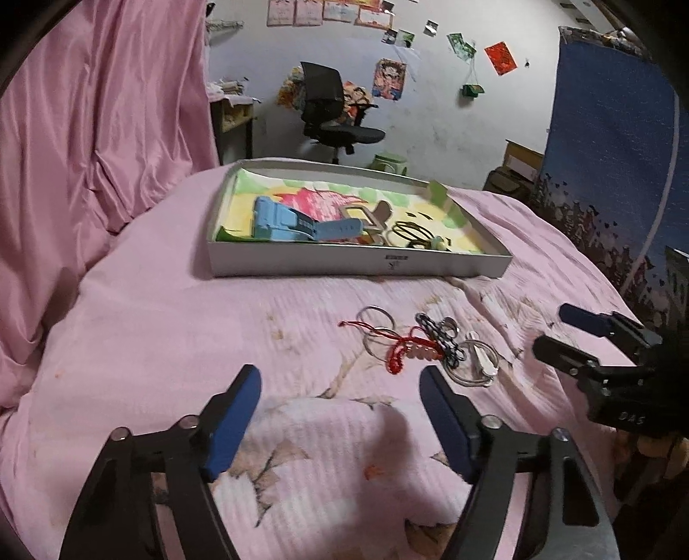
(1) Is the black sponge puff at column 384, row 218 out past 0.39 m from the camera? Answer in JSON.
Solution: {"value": null}
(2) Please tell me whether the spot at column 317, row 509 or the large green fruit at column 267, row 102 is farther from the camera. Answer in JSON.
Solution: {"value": null}
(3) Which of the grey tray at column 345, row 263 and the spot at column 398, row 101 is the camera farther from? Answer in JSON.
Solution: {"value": "spot at column 398, row 101"}
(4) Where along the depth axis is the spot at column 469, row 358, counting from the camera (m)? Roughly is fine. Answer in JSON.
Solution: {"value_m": 0.19}
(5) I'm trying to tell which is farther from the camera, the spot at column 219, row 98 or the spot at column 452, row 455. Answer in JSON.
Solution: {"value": "spot at column 219, row 98"}
